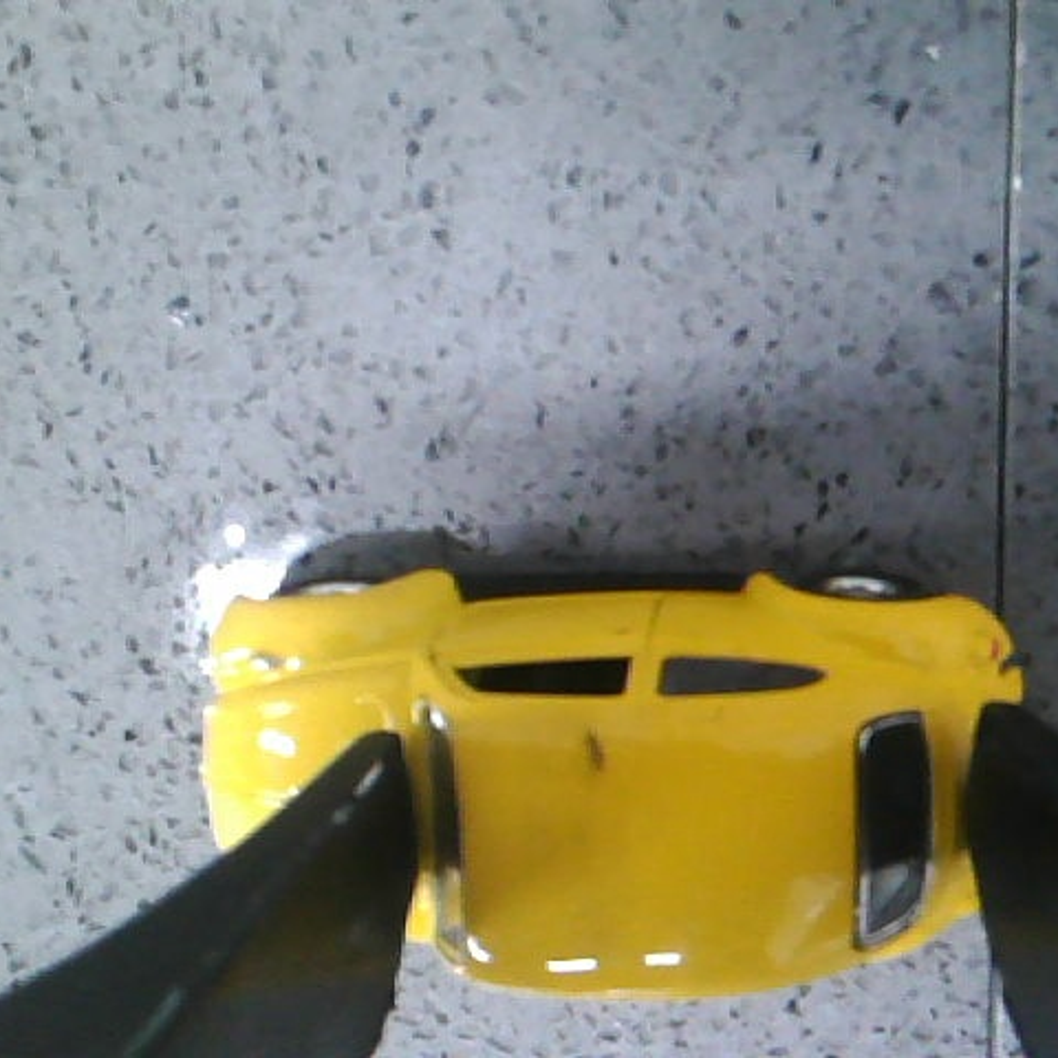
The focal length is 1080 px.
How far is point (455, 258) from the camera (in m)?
0.144
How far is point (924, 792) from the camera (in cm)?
11.4
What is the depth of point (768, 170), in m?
0.141
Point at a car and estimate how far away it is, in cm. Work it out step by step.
Position in the image: (691, 781)
Opposite edges: (205, 780), (964, 784)
Span in the image = √((964 − 205)² + (784 − 780)²) = 759 px
Actual span ≈ 8.5 cm
Distance from the camera = focal length × actual span / span in the image = 1080 × 8.5 / 759 = 12.1 cm
